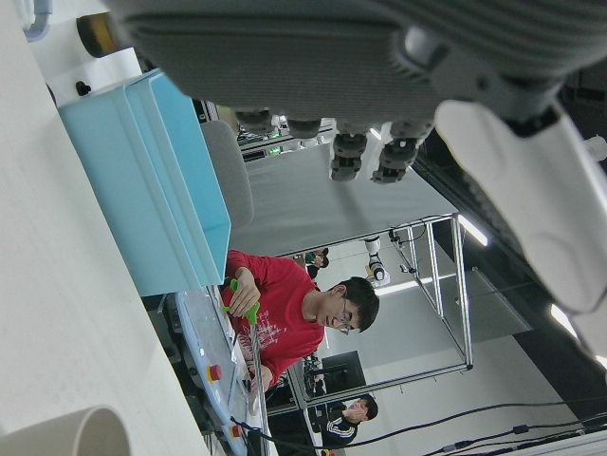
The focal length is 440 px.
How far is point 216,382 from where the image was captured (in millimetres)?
890

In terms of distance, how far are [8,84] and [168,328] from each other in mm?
444

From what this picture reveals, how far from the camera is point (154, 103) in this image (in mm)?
533

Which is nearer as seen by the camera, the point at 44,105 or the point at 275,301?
the point at 44,105

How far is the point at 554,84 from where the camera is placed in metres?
0.068

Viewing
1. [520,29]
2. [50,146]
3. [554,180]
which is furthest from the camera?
[50,146]

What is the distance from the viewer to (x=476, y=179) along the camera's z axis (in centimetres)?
9.1

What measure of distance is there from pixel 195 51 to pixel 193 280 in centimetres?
57.5

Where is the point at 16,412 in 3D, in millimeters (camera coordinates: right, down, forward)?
(-220, 142, 333)

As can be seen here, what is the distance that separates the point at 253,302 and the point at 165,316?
0.562 meters

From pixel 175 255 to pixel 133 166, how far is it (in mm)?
134

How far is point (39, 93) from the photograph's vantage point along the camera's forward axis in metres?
0.487

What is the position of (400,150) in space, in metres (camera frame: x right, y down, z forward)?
(0.043, -0.034, 0.195)

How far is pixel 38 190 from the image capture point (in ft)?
1.442

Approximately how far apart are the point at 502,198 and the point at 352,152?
104 millimetres

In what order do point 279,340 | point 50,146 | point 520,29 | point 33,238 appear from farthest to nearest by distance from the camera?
point 279,340 > point 50,146 > point 33,238 > point 520,29

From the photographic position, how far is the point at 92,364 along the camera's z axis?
17.75 inches

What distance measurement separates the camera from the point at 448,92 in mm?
77

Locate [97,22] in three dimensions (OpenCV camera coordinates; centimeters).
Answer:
(-34.1, -33.5, 71.8)

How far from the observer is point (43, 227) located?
0.430 meters

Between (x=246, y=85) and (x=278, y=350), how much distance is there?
5.143 ft

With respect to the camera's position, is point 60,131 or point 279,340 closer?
point 60,131
